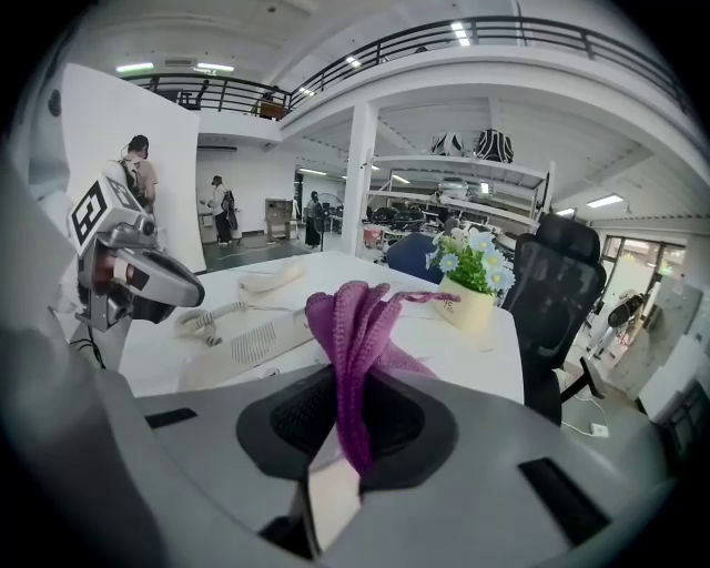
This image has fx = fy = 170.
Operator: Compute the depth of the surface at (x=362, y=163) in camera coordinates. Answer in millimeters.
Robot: 1850mm
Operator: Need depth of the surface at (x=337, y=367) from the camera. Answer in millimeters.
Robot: 90mm
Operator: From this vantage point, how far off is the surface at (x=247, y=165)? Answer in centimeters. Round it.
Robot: 345cm
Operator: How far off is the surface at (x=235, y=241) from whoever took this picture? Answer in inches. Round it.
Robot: 152in
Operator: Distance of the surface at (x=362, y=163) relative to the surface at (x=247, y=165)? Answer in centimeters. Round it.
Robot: 366cm
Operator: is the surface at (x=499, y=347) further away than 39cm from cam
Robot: nope
